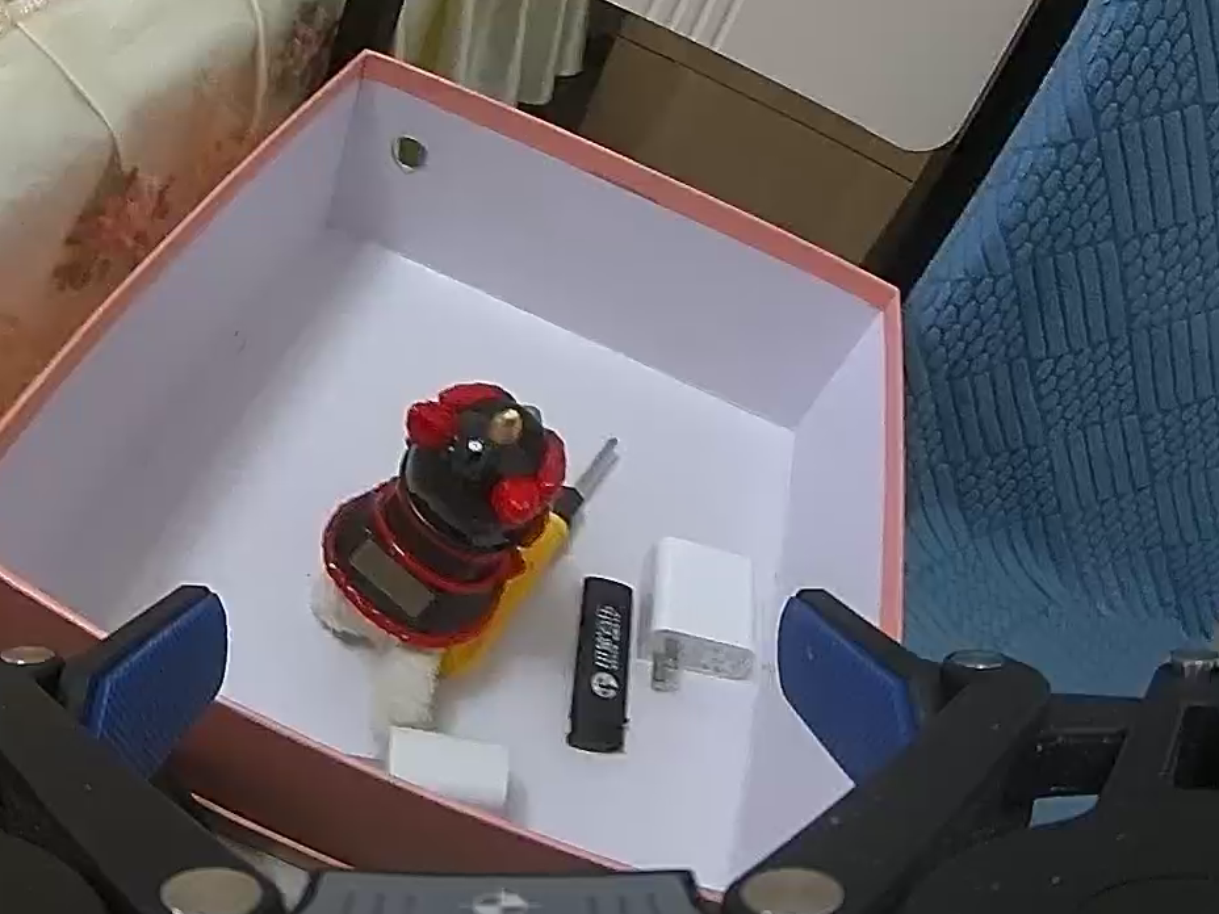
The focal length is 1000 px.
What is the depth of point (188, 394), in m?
0.449
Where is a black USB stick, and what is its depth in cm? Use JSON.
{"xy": [606, 606], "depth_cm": 43.7}
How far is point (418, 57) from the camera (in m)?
0.721
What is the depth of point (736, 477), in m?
0.529
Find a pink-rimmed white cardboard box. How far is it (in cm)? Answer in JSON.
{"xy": [241, 386], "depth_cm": 46.8}
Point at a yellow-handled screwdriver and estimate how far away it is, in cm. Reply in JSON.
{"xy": [466, 653], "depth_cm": 39.4}
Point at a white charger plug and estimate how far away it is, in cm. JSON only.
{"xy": [700, 600], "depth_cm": 43.7}
